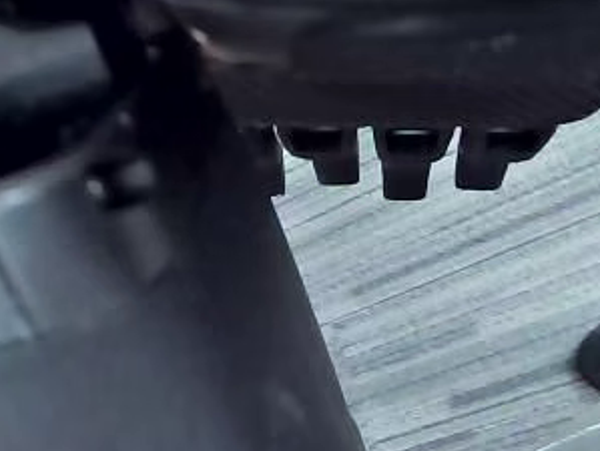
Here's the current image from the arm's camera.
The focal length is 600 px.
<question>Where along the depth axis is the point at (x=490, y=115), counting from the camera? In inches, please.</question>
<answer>2.9 in</answer>
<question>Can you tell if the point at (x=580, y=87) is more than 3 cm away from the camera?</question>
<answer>yes</answer>
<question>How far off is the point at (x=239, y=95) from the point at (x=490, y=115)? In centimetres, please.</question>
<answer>3.0 cm</answer>
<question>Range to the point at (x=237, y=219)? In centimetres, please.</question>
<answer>5.9 cm</answer>
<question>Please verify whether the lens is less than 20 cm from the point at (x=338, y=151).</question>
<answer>yes</answer>
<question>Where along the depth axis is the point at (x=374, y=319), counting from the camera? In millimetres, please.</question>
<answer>643 mm</answer>
